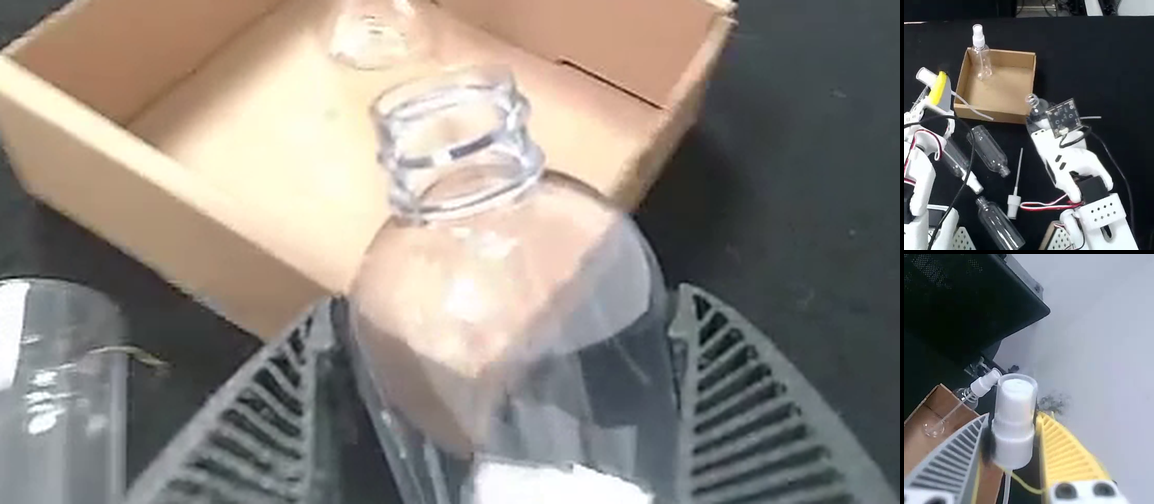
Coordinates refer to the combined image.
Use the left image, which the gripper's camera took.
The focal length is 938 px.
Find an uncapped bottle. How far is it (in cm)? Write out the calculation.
Position in the image: (448, 149)
Edges: (363, 387), (668, 362)
Span in the image = √((668 − 363)² + (387 − 362)²) = 306 px
Physical span ≈ 3.9 cm
Distance = focal length × physical span ÷ span in the image = 938 × 3.9 ÷ 306 = 12.0 cm
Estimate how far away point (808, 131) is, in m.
0.33
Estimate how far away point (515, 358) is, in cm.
11.1
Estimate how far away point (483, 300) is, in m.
0.11
